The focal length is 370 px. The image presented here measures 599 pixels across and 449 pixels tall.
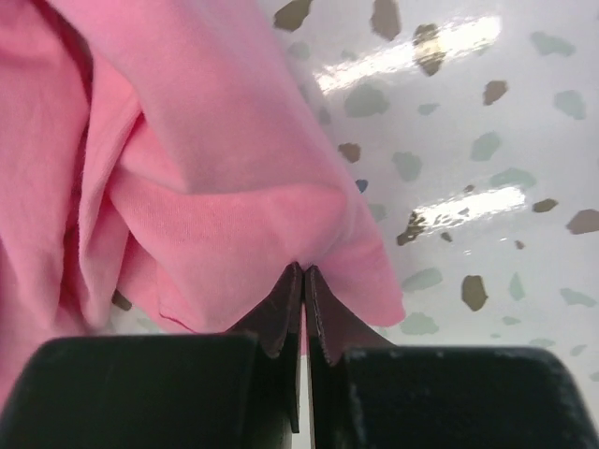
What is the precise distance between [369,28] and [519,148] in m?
0.09

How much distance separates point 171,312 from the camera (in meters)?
0.19

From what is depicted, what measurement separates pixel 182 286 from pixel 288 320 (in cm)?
9.3

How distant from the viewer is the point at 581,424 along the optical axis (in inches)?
1.16

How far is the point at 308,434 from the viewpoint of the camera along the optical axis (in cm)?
23.5

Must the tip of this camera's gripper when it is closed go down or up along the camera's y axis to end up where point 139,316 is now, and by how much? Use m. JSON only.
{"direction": "down", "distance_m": 0.035}

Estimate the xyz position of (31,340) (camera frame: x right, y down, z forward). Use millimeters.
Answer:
(-151, 61, 199)

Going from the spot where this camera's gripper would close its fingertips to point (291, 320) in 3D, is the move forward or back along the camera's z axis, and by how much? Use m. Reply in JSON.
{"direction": "back", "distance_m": 0.059}

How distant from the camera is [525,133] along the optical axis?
0.530 feet

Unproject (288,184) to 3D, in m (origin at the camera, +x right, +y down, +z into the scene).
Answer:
(-0.007, -0.018, 0.147)

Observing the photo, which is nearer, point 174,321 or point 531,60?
point 531,60

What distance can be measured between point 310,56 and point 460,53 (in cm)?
6.5

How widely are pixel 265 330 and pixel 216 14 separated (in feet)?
0.39

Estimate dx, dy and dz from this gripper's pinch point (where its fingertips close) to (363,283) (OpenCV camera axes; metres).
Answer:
(0.028, 0.007, 0.022)

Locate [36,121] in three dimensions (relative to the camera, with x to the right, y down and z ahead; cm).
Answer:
(-11.7, -4.7, 15.7)

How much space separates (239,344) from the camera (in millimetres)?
35

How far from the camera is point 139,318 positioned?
0.23 m

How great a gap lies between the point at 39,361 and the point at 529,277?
201 millimetres

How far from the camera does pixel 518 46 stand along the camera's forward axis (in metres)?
0.15

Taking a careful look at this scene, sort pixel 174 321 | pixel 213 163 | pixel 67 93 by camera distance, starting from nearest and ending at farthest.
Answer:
pixel 213 163 → pixel 67 93 → pixel 174 321

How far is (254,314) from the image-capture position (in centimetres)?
9.3

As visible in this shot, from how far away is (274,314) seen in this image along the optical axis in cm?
9.3

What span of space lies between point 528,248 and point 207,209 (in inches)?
5.99

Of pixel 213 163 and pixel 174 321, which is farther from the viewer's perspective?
pixel 174 321

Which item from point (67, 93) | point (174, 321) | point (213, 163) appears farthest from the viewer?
point (174, 321)

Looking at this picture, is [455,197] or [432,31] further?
[455,197]

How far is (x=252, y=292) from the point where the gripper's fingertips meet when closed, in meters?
0.03
